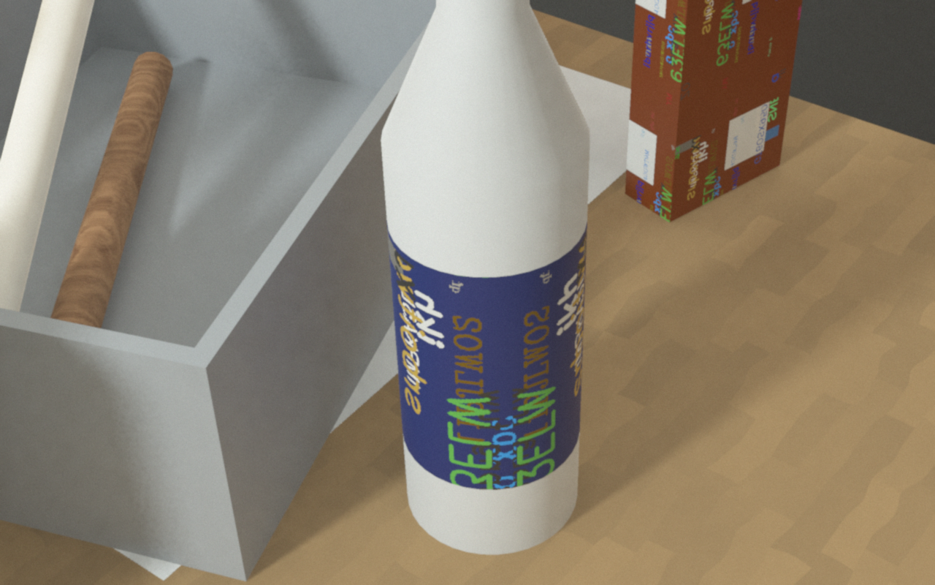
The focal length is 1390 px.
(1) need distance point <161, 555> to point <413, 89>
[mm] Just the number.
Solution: 241
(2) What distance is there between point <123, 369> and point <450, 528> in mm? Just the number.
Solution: 155
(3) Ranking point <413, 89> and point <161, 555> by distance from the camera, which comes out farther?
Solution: point <161, 555>
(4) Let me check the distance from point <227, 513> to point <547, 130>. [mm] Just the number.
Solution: 207
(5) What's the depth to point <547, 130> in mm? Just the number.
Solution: 479
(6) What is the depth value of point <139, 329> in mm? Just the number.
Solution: 711
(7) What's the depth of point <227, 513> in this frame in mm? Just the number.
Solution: 560
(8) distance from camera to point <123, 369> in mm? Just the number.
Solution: 525
